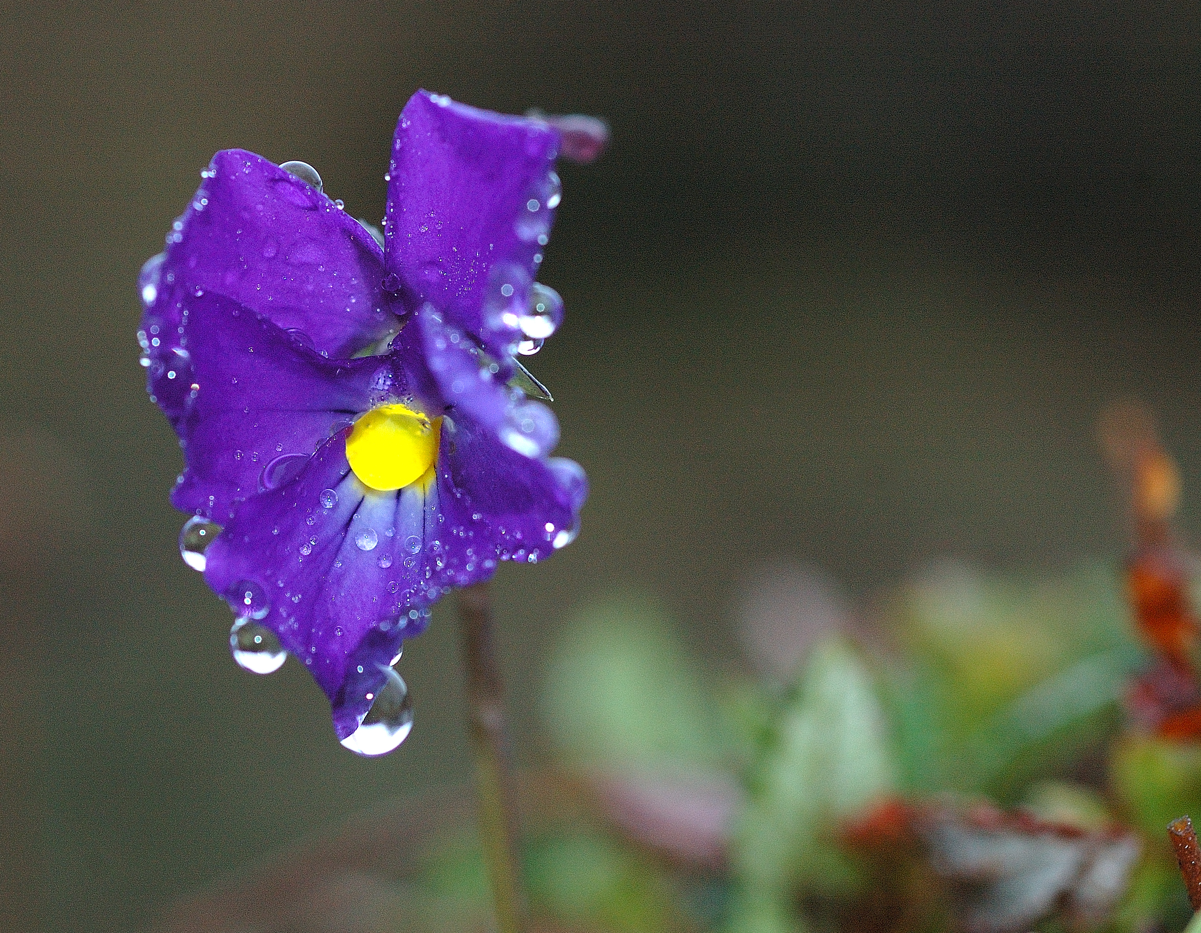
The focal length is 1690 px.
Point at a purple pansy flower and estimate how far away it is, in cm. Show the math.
Location: (364, 394)
Endpoints: (335, 730), (422, 91)
Size in pixels = sqrt((422 - 335)**2 + (730 - 91)**2) = 645 px
Real size ~ 3.6 cm
Depth = focal length * real size / size in pixels = 1690 * 3.6 / 645 = 9.4 cm
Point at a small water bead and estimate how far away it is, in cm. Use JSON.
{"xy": [383, 720], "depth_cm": 9.5}
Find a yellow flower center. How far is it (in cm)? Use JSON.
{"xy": [393, 447], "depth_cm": 9.7}
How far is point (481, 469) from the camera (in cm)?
9.3
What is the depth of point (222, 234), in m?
0.09
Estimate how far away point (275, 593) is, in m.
0.09
